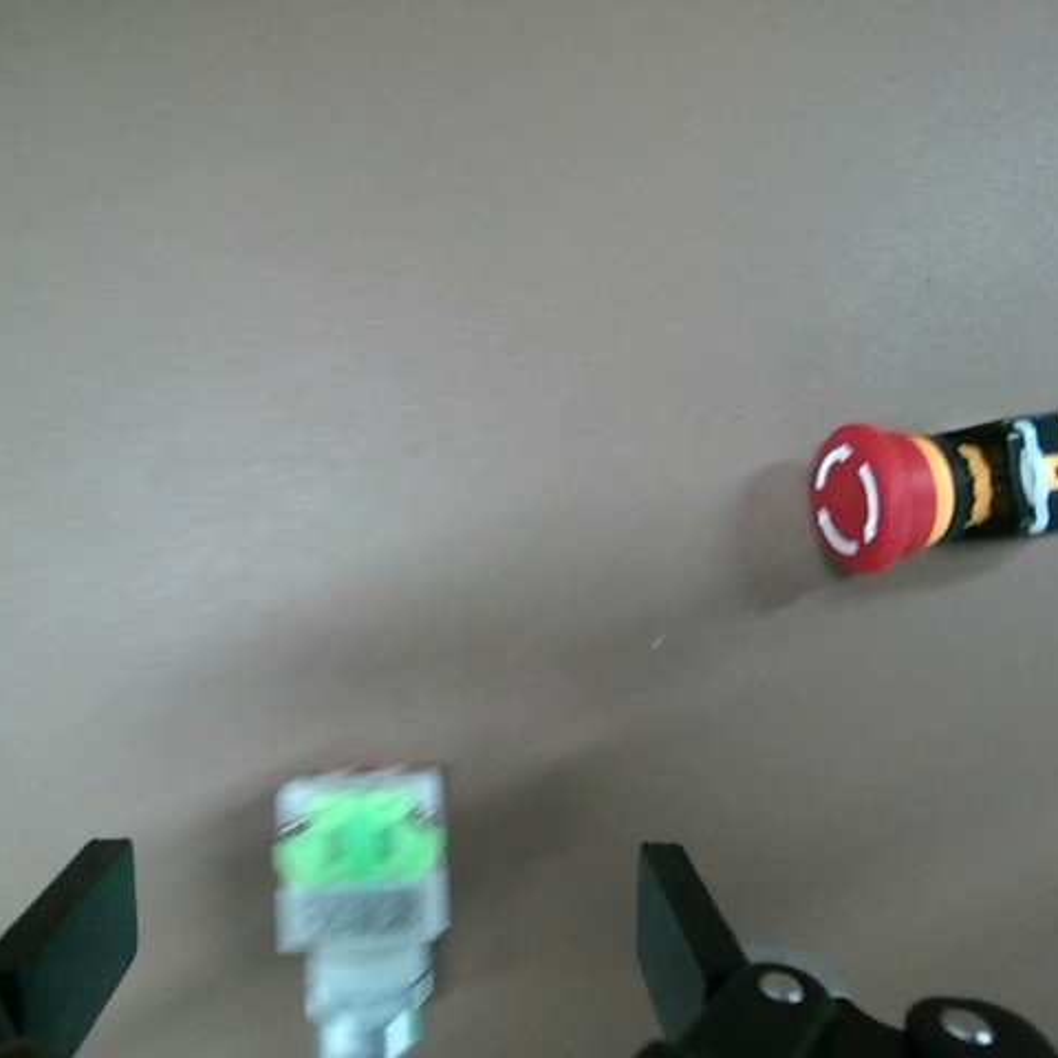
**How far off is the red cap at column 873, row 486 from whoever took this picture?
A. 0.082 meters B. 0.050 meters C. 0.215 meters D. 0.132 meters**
C

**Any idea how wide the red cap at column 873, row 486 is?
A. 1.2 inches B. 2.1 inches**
A

